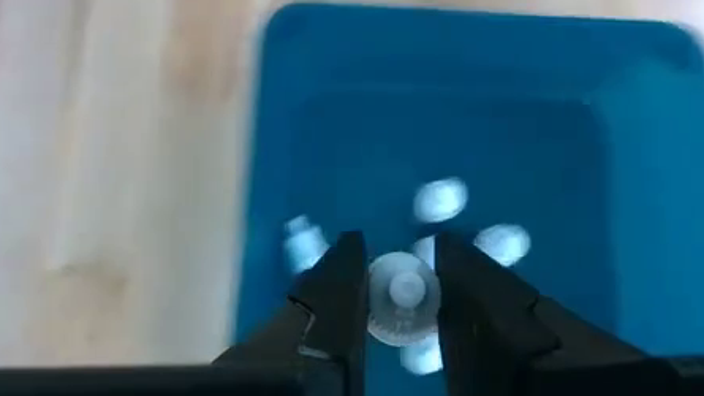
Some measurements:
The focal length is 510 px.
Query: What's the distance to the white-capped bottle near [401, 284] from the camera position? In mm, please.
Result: 99mm
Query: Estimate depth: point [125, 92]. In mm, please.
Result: 269mm
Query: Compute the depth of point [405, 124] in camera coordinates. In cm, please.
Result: 26.4cm
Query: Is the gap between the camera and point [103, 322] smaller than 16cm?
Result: no
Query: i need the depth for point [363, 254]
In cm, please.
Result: 9.3cm
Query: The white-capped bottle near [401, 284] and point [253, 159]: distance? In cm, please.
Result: 12.1cm
